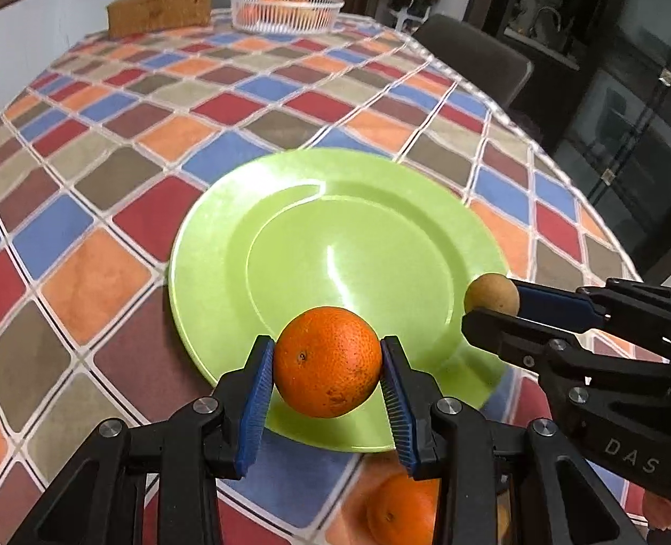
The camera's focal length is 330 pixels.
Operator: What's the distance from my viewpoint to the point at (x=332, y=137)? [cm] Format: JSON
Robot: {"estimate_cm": 30.4}
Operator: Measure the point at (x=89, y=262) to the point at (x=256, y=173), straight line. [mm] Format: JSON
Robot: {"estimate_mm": 136}
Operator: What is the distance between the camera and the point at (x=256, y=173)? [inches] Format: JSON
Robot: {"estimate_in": 8.8}
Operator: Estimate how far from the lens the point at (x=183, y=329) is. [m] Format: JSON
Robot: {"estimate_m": 0.146}
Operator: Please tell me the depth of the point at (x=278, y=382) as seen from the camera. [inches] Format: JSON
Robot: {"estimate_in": 4.2}
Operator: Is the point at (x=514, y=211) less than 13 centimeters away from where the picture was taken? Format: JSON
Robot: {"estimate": false}
